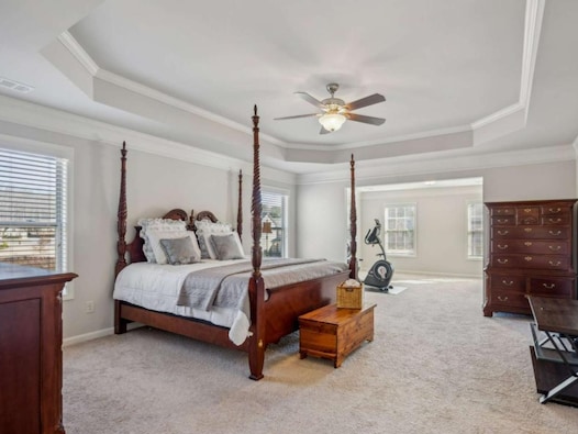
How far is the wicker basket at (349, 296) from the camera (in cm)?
352.0
